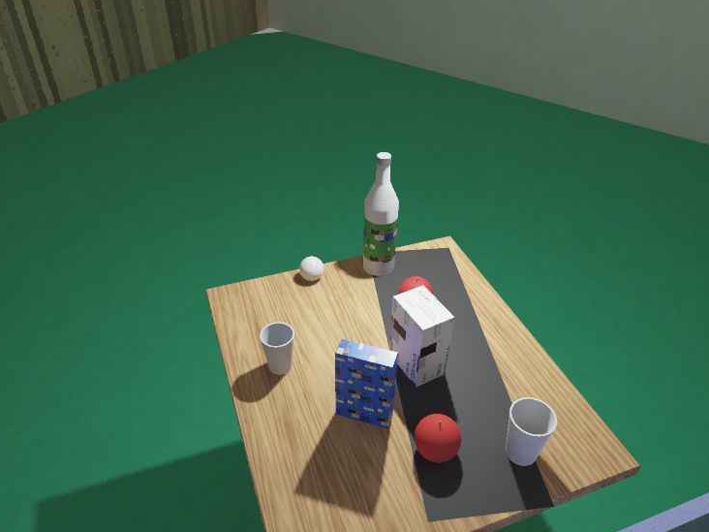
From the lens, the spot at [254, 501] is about 1.74 m away.
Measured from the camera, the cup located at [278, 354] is 1.09 m away.
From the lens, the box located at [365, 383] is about 0.98 m away.
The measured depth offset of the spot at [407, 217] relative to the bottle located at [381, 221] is 1.64 m.
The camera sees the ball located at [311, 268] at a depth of 1.31 m.
